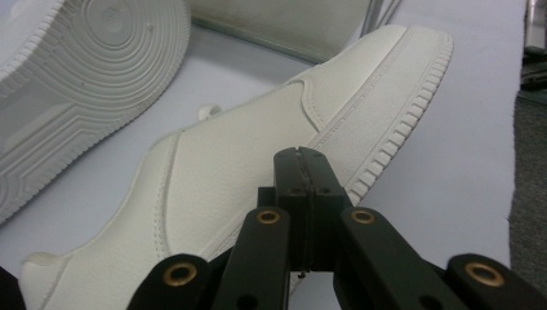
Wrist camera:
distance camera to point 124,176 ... 22.7 cm
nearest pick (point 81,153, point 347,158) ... point 347,158
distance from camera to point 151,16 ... 23.3 cm
